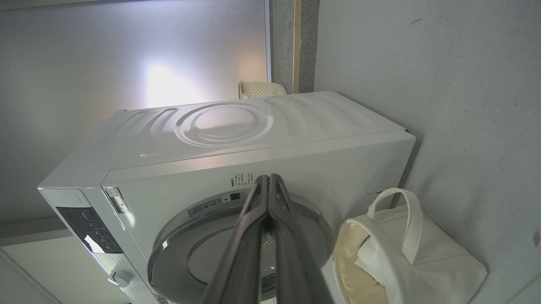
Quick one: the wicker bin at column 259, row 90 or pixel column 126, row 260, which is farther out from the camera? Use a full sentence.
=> As for pixel column 126, row 260 and the wicker bin at column 259, row 90, the farther away is the wicker bin at column 259, row 90.
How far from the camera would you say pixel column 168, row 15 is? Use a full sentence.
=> Pixel column 168, row 15 lies at roughly 101.8 centimetres from the camera.
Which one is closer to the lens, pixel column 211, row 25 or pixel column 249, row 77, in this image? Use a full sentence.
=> Measured from the camera, the closer of pixel column 211, row 25 and pixel column 249, row 77 is pixel column 211, row 25.
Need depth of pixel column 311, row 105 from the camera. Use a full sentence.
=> Pixel column 311, row 105 appears at a camera distance of 71.2 centimetres.
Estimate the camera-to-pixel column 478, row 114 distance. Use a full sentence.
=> Measured from the camera, pixel column 478, row 114 is 39.2 centimetres away.
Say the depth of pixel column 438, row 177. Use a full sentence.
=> Pixel column 438, row 177 is at a depth of 49.1 centimetres.
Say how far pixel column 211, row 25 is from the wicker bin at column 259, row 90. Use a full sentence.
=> The distance of pixel column 211, row 25 from the wicker bin at column 259, row 90 is about 47.3 centimetres.
